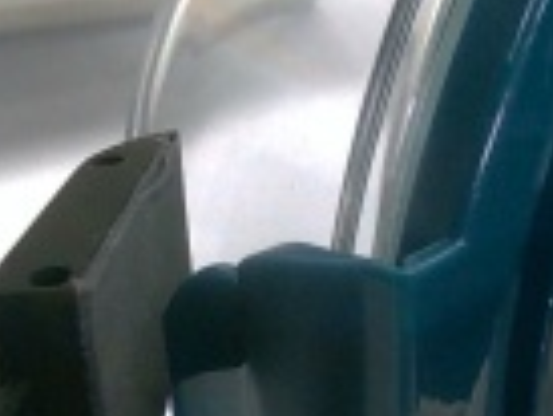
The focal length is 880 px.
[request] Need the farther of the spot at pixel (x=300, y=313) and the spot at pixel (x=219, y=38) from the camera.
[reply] Of the spot at pixel (x=300, y=313) and the spot at pixel (x=219, y=38), the more remote from the camera is the spot at pixel (x=219, y=38).
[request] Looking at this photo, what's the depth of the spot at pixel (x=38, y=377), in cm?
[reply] From where the picture was taken, the spot at pixel (x=38, y=377) is about 7.7 cm away.
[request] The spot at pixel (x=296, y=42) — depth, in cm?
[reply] The spot at pixel (x=296, y=42) is at a depth of 11.2 cm.
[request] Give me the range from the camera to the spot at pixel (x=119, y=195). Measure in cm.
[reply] The estimated depth of the spot at pixel (x=119, y=195) from the camera is 9.1 cm.
